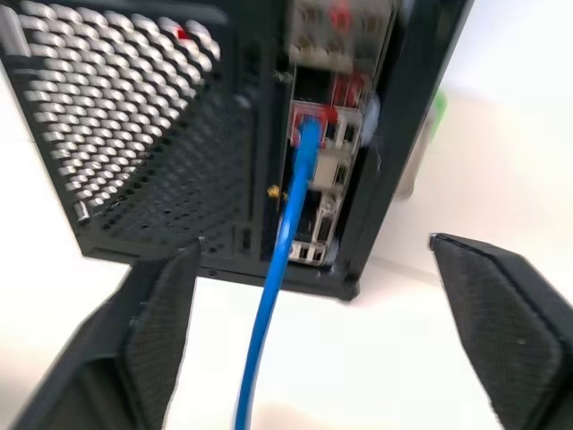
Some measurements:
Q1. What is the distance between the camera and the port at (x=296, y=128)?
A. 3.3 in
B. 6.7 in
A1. B

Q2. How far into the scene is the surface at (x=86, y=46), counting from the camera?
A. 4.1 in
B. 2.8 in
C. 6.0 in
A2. C

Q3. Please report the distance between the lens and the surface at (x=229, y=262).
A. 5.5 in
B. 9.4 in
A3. B

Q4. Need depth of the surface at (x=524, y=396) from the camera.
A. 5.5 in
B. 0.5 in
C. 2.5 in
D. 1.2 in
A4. C

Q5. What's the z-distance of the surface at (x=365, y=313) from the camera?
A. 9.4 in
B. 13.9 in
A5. A

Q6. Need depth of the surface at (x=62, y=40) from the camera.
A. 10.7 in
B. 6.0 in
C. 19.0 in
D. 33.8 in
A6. B

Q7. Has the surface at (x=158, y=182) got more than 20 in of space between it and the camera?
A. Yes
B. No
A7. B

